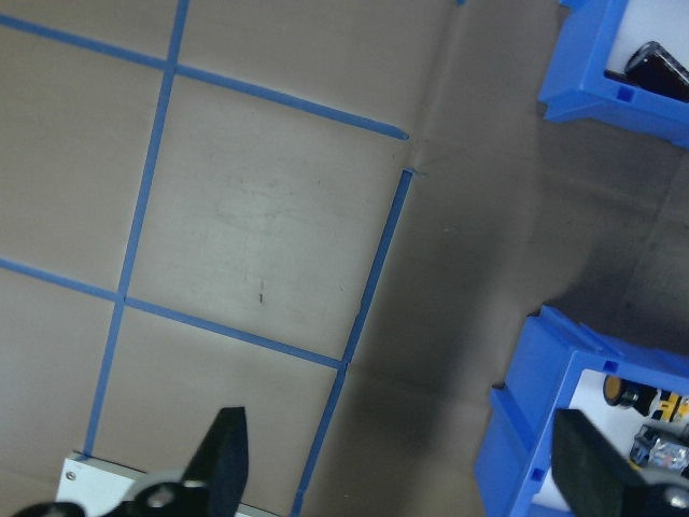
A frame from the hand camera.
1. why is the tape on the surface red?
the tape isn't red, it's blue.
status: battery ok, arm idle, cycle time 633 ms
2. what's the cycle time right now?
633 ms
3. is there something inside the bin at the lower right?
yes, there are a few small objects in it.
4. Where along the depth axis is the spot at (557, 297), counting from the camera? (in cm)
The spot at (557, 297) sits about 48.3 cm away.
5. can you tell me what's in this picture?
it's a view from above of a tan surface marked with a grid of blue tape, with blue plastic bins holding small items on the right and dark gripper fingers at the bottom.
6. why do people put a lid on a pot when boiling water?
it keeps the heat in so the water boils faster.
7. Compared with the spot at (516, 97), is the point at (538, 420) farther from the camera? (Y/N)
N
